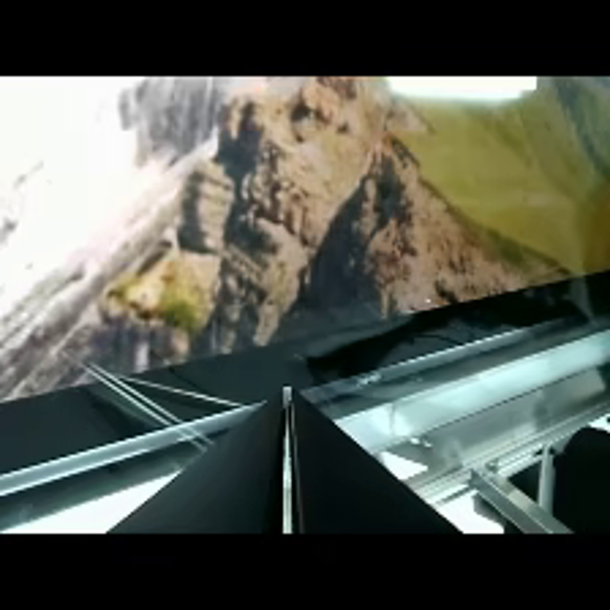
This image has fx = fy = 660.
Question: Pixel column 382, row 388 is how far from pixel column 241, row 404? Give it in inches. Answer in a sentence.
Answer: The distance from pixel column 241, row 404 to pixel column 382, row 388 is 5.6 in.

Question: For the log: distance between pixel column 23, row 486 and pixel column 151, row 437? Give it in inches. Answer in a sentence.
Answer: A straight line from pixel column 23, row 486 to pixel column 151, row 437 would be 3.2 in long.

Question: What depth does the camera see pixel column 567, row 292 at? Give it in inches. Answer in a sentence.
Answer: The camera is separated from pixel column 567, row 292 by 28.1 in.

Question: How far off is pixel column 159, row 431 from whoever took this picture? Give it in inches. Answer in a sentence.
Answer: The estimated depth of pixel column 159, row 431 from the camera is 16.8 in.

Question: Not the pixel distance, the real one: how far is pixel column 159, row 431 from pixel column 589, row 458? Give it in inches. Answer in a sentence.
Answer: Pixel column 589, row 458 lies at a distance from pixel column 159, row 431 of about 19.9 in.

